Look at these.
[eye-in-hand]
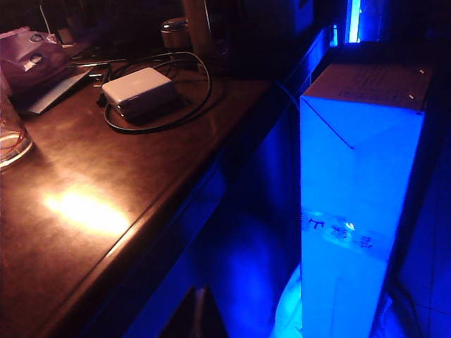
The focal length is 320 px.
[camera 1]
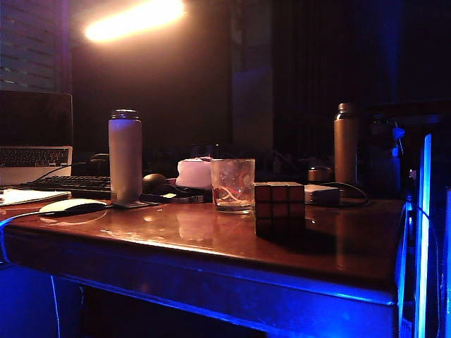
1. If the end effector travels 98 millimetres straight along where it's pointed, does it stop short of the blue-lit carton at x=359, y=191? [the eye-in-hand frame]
yes
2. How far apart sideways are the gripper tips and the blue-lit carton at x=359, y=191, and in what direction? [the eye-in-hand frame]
right 151 millimetres
